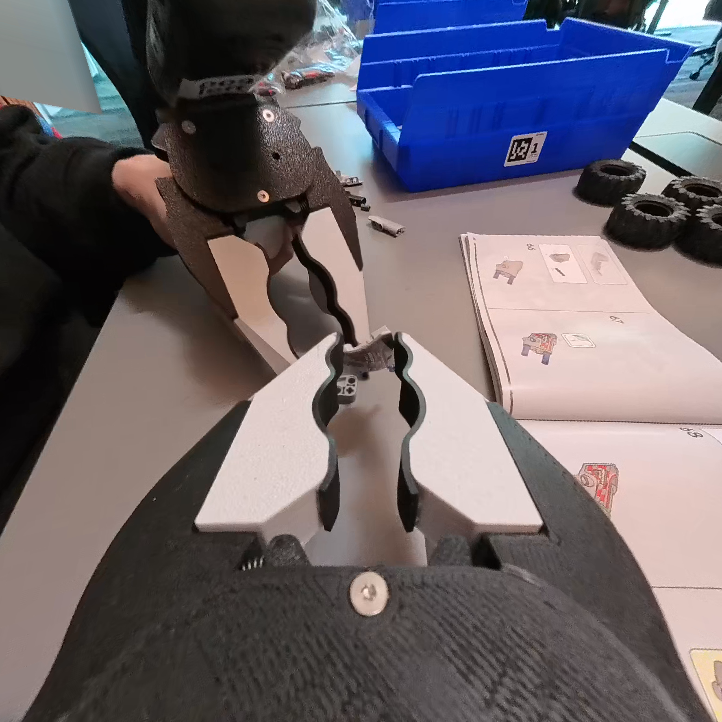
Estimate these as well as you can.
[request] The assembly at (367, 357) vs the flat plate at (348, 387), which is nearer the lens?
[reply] assembly
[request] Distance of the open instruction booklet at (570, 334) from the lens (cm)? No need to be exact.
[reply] 22
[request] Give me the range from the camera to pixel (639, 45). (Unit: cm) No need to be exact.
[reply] 35
